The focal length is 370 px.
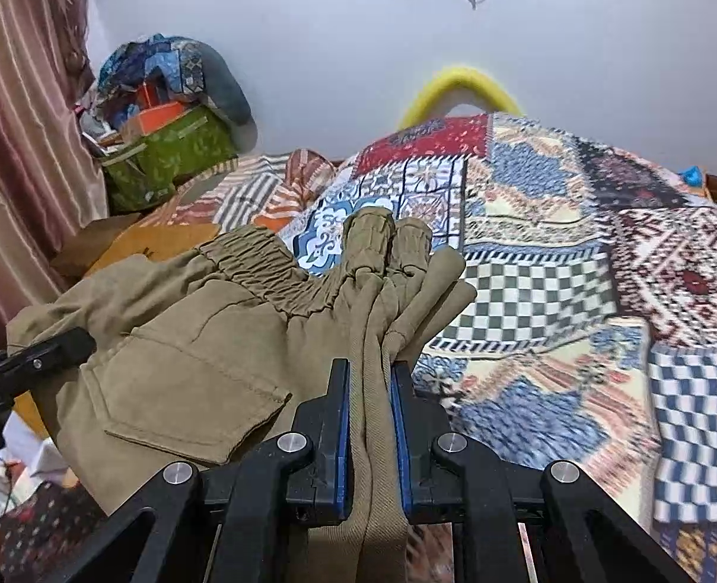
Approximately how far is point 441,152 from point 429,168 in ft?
0.13

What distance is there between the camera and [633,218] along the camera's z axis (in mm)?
323

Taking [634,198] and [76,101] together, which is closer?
[634,198]

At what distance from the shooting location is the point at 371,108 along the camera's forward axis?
1.25m

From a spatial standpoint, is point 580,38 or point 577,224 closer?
point 577,224

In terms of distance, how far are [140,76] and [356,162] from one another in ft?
3.77

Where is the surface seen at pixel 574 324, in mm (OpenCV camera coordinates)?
(190, 30, 284)

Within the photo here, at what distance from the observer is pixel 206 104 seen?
49.96 inches

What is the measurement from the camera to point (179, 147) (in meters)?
1.21

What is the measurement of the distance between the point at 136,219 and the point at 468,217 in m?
0.94

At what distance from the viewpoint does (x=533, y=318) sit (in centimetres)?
33.0

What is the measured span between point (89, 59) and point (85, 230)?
1066 millimetres

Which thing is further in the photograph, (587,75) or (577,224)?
(587,75)

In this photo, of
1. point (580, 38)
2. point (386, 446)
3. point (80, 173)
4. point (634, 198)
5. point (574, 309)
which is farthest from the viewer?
point (80, 173)

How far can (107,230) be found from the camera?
0.92 m

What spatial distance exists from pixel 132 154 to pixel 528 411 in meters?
1.49

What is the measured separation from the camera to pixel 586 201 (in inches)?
14.87

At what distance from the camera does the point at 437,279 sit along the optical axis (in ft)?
0.45

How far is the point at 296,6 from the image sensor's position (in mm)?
1019

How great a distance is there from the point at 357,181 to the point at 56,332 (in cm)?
44.9

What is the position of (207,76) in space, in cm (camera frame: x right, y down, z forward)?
(-59.3, -83.6, 116.8)

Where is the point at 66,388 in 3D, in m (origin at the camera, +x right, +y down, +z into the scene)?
(-0.158, 0.053, 0.146)

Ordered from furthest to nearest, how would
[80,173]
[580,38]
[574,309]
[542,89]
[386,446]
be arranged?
[80,173] → [542,89] → [580,38] → [574,309] → [386,446]
